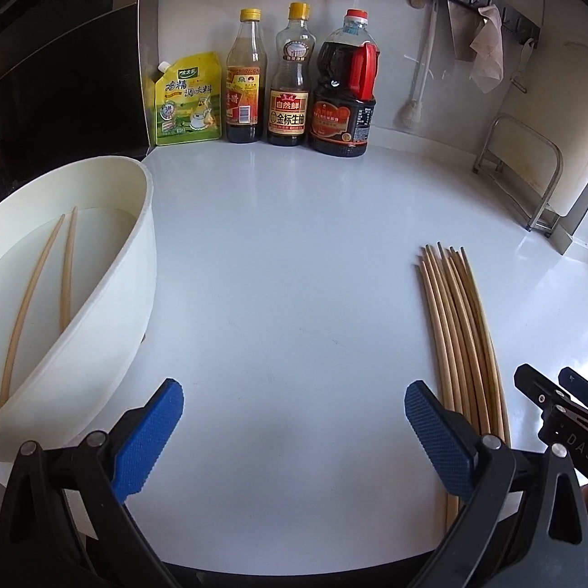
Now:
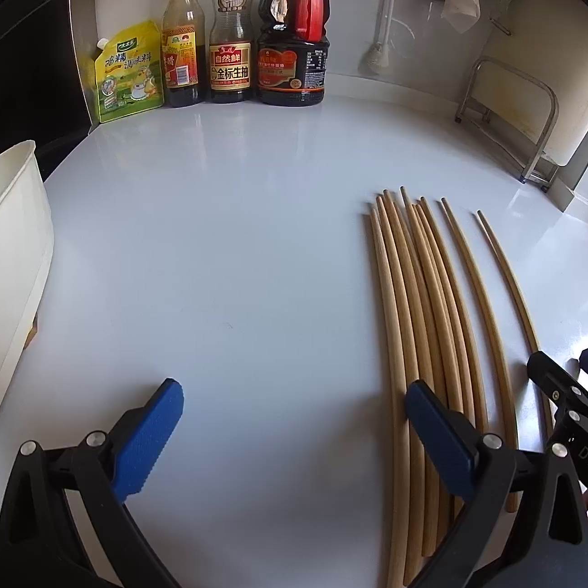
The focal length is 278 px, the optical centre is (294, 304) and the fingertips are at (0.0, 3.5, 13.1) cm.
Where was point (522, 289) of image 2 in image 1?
[527, 327]
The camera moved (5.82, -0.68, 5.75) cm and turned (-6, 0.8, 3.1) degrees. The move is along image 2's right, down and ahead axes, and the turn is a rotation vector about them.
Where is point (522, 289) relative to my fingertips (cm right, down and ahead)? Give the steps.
Match in image 1: (527, 327)
Lens distortion: too large to triangulate
Depth ~ 16.4 cm
Right of the camera ~ 18.0 cm
Down from the camera ~ -1.2 cm
From the fingertips = (right, down, depth) - fingertips = (18.0, -1.2, 16.4) - (0.0, 3.5, 13.1) = (18.0, -4.7, 3.3) cm
Is that point where the fingertips would close? no
